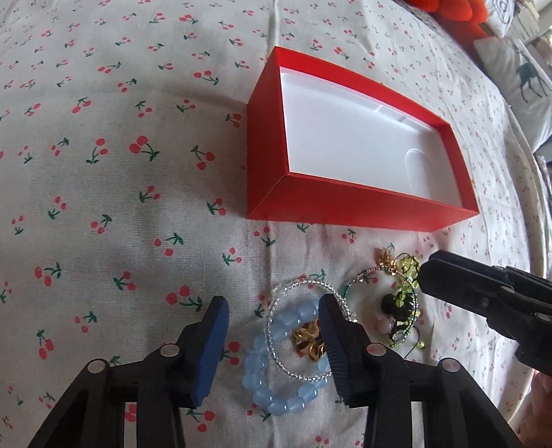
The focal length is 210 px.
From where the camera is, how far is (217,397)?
114mm

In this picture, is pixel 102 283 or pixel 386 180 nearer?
pixel 102 283

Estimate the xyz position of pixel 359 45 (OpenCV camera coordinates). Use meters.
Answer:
(0.104, -0.232, 0.240)

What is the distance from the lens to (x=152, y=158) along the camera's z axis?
0.13 meters

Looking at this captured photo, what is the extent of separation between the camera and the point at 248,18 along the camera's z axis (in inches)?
7.45

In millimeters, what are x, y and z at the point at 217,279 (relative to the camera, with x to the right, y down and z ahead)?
(-32, 26, 132)

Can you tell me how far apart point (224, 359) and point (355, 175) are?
0.429 feet

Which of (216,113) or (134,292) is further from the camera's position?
(216,113)

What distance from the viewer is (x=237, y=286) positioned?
5.33 inches

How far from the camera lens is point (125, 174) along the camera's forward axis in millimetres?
122

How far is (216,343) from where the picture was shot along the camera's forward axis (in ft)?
0.28

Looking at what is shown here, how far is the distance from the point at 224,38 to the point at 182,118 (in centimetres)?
10.3

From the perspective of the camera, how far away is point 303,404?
0.13 metres

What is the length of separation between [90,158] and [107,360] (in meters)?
0.12

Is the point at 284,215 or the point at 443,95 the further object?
the point at 443,95

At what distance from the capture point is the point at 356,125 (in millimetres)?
158

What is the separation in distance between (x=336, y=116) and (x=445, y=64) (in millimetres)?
422
